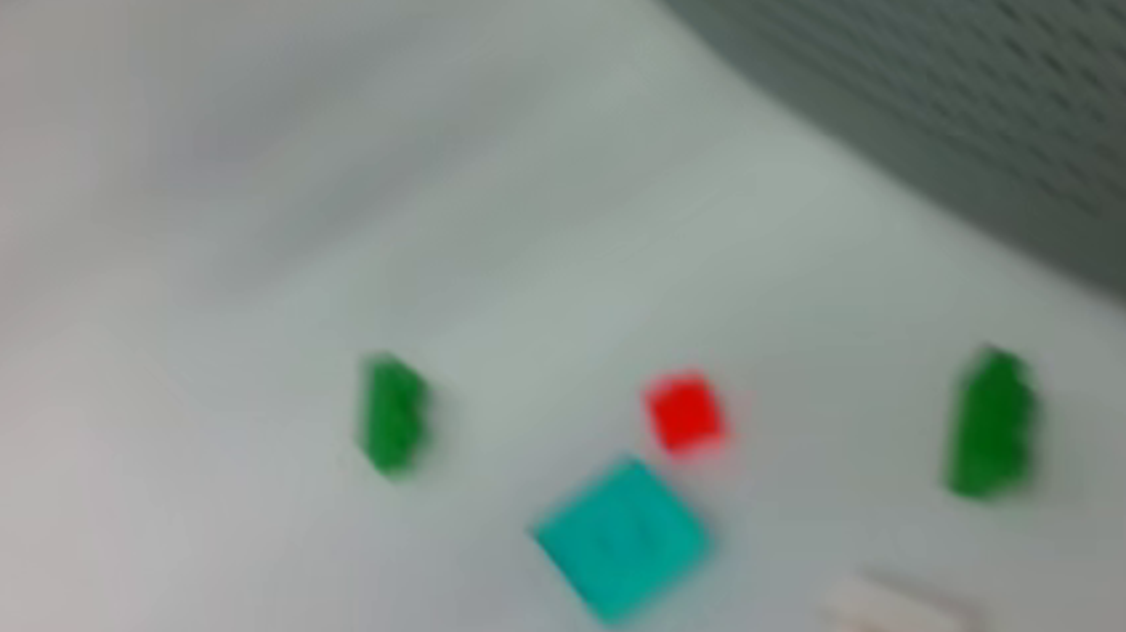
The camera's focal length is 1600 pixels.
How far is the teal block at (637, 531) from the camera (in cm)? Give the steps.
Real size ~ 3.2 cm
Endpoints: (569, 583), (679, 500)
Apparent size = sqrt((679 - 569)**2 + (583 - 500)**2) = 138 px
Distance from the camera = focal length * real size / apparent size = 1600 * 3.2 / 138 = 37.1 cm
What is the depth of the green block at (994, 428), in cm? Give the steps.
Real size ~ 3.4 cm
Endpoints: (988, 497), (1002, 351)
Apparent size = sqrt((1002 - 988)**2 + (497 - 351)**2) = 147 px
Distance from the camera = focal length * real size / apparent size = 1600 * 3.4 / 147 = 37.0 cm
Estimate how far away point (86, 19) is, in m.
0.717
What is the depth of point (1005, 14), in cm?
33.0
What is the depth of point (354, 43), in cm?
61.3
